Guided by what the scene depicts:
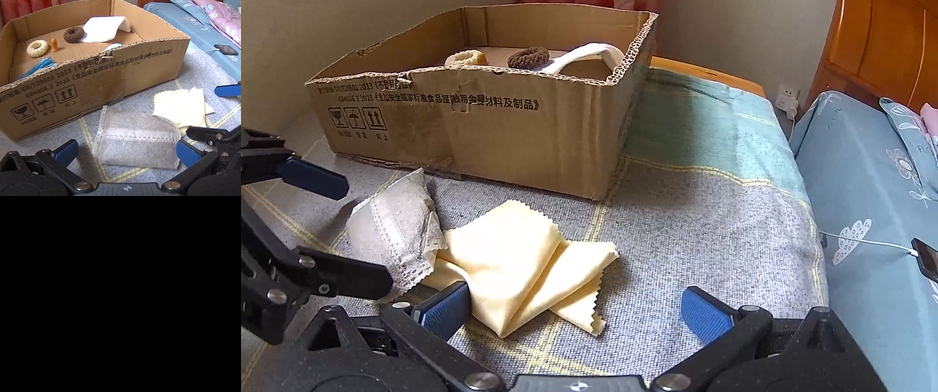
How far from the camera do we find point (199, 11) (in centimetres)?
83.3

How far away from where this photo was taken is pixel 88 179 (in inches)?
5.32

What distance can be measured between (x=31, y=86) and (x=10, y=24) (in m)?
0.246

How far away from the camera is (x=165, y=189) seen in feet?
0.182

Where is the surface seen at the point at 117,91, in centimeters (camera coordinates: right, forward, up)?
(-0.3, 18.1, 0.8)

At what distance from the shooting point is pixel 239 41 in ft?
2.134

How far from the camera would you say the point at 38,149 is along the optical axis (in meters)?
0.149

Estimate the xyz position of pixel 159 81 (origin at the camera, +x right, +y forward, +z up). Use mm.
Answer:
(56, 214, 24)

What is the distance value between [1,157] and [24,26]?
26.8 cm

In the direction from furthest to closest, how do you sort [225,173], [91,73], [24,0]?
[24,0] > [91,73] > [225,173]

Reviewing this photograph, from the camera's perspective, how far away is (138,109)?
0.195 m

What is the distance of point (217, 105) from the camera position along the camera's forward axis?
20.8cm

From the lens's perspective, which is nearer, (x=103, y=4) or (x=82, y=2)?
(x=82, y=2)

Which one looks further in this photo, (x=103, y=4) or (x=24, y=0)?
(x=24, y=0)

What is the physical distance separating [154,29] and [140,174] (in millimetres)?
219

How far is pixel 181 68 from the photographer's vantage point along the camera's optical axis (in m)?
0.257

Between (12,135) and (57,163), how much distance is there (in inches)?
4.12

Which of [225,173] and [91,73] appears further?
[91,73]

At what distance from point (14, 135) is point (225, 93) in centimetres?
30.3

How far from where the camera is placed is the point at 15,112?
0.400 feet

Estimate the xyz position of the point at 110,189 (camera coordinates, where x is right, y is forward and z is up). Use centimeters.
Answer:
(-0.5, 5.7, -3.8)

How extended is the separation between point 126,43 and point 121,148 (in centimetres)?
19.2

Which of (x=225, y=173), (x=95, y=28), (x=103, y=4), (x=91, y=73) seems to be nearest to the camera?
(x=225, y=173)
